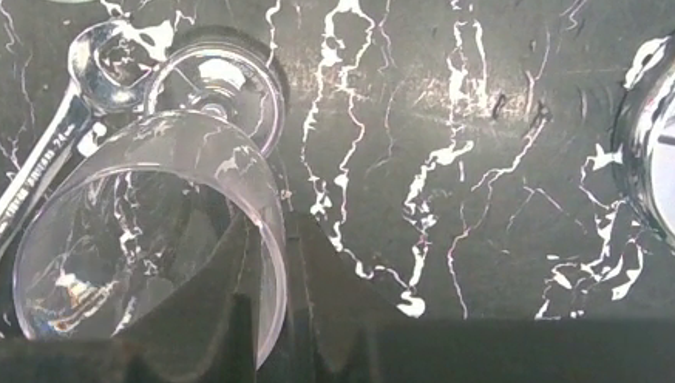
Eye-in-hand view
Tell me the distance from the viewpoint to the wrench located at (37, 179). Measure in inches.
14.5in
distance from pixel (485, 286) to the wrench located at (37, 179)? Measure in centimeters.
26.3cm
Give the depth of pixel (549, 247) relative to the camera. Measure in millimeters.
382mm
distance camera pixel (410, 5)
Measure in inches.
12.7in
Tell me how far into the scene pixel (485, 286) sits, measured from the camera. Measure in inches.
15.6in
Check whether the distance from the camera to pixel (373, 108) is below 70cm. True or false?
true
